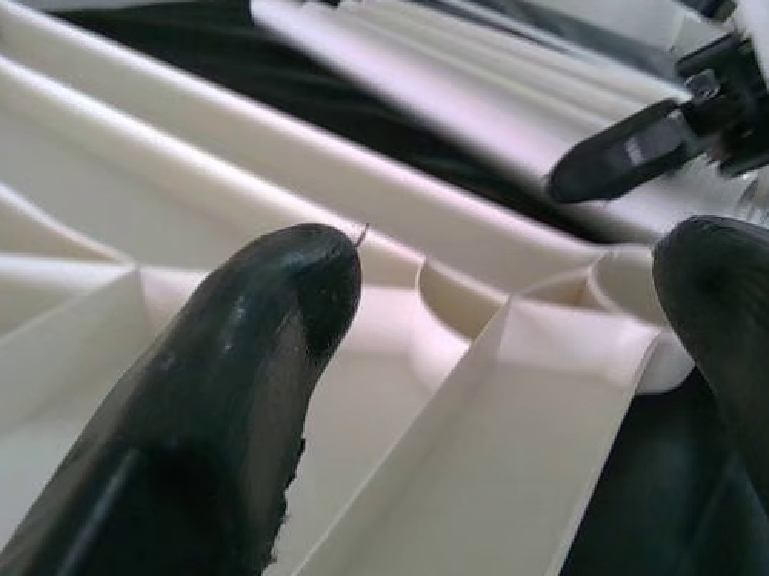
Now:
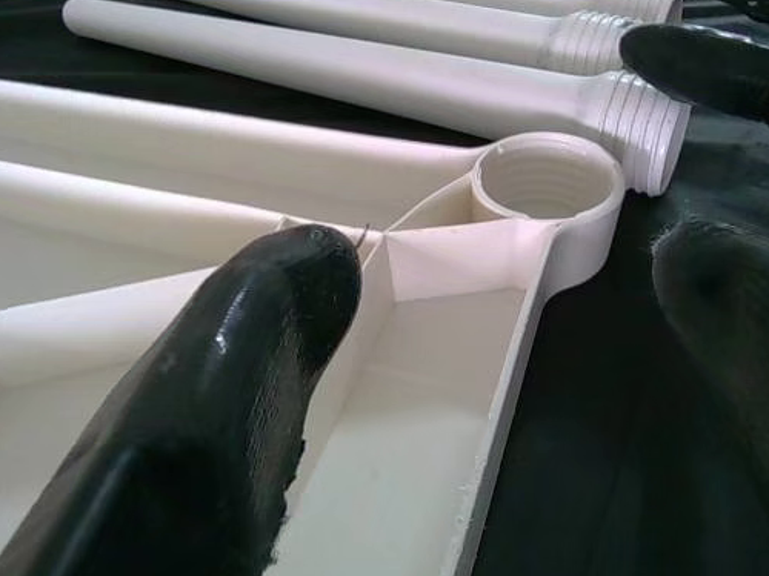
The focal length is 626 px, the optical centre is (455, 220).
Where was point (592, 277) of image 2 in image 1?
[676, 386]
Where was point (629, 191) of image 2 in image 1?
hidden
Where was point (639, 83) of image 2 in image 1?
hidden
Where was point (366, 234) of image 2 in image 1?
[494, 295]
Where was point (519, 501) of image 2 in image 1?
[581, 569]
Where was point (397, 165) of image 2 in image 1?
[522, 242]
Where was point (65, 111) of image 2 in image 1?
[246, 120]
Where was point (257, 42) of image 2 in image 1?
[409, 103]
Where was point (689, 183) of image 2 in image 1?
out of view
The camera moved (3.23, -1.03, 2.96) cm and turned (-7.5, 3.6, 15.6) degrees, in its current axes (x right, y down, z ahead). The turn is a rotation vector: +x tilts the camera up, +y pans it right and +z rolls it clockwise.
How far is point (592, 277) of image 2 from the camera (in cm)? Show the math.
Same point in image 1: (676, 386)
Lens distortion: small
With the camera's turn undone = (676, 386) rotated by (7.5, -3.6, -15.6) degrees = (653, 242)
Shift in x = 653 - 592 = 61 px
Pixels from centre = 653 - 455 = 198 px
Depth = (focal length · move right - pixels from centre · move ahead) / shift = (626 · 3.23 - 198 · 2.96) / 61 = (2021.98 - 586.08) / 61 = 1435.9 / 61 = 23.5 cm
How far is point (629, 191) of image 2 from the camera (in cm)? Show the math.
Same point in image 1: hidden, so can't triangulate
Estimated depth ≈ 27.6 cm
